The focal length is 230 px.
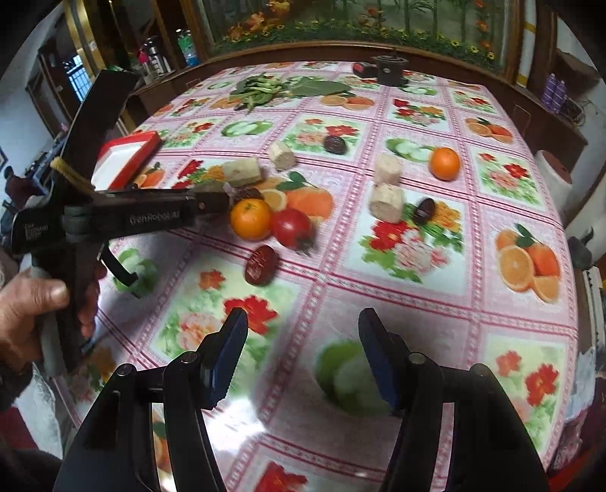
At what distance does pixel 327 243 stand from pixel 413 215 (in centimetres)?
7.7

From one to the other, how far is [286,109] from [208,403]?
380mm

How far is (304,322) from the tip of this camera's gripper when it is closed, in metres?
0.028

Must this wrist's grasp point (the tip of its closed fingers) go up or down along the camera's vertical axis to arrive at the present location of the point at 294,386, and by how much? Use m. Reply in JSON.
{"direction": "down", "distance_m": 0.050}

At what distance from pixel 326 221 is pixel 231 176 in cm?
10.3

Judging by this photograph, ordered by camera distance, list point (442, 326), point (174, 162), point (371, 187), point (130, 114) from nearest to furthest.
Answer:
point (442, 326) < point (371, 187) < point (174, 162) < point (130, 114)

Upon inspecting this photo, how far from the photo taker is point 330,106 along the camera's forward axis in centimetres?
30.9

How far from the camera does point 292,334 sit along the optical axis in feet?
0.496

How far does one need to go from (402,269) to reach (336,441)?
130mm

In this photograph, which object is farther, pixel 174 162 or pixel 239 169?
pixel 174 162

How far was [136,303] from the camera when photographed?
0.579 ft

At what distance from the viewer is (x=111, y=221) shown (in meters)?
0.089

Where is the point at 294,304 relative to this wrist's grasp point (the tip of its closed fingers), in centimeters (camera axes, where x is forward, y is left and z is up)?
(3.3, 0.6, 0.0)

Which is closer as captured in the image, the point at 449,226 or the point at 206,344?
the point at 206,344

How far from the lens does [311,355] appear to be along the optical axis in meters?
0.142

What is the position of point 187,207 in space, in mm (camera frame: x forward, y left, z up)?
(129, 70, 27)

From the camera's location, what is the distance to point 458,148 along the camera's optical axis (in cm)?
22.7

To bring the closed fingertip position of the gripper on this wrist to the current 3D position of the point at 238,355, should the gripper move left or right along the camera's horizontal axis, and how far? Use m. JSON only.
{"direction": "left", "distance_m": 0.029}

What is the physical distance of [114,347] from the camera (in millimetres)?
154

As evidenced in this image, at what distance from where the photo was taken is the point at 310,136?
0.267 meters

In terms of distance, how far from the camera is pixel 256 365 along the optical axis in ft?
0.466

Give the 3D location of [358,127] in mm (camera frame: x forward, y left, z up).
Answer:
(270, -77, 166)

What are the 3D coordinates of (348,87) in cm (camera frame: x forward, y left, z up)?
(35.1, -8.9, 31.0)

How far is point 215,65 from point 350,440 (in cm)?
168.8

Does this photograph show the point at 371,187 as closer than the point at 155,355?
No

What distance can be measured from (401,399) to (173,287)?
18.9cm

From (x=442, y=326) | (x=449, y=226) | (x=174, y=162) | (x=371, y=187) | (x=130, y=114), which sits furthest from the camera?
(x=130, y=114)
